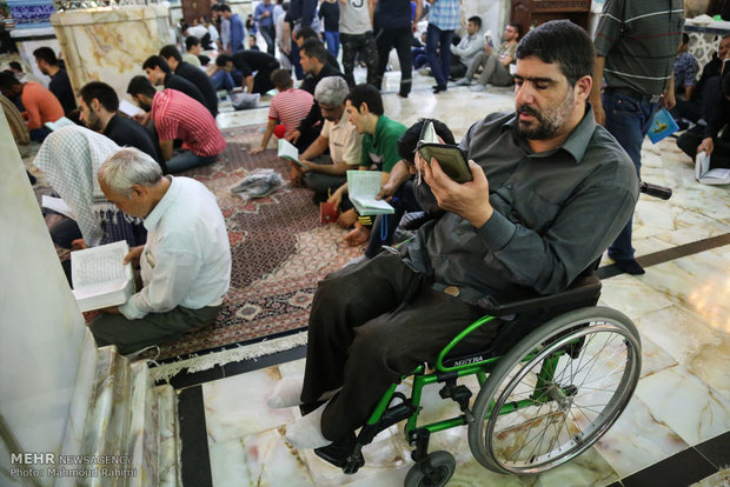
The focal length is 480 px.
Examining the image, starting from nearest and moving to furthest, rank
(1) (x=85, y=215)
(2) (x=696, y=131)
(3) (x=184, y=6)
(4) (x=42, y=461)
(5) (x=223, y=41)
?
1. (4) (x=42, y=461)
2. (1) (x=85, y=215)
3. (2) (x=696, y=131)
4. (5) (x=223, y=41)
5. (3) (x=184, y=6)

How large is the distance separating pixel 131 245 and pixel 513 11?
7.15 metres

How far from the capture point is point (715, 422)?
1895 mm

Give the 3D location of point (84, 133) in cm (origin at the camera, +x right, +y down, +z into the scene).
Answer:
(-152, -59, 262)

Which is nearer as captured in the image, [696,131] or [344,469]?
[344,469]

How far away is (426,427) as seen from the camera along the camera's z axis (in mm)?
1531

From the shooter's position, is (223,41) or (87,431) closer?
(87,431)

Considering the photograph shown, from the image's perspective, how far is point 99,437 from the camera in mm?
1383

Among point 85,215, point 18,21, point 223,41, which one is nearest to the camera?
point 85,215

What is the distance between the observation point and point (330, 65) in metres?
4.96

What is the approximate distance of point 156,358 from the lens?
2.30 m

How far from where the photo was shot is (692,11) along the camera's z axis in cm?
596

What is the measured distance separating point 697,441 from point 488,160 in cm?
133

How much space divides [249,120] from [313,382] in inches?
207

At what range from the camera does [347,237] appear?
10.9 ft

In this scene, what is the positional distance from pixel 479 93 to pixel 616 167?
20.1 feet

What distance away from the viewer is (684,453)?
70.1 inches

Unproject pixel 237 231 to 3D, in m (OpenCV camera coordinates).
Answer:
(-0.94, -0.09, 3.57)

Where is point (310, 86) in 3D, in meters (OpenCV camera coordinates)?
(-0.56, -1.60, 4.91)

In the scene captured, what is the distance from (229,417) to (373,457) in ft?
2.07

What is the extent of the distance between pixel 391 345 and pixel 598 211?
0.70 metres

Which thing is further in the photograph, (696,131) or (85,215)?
(696,131)

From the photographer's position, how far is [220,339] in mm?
2461
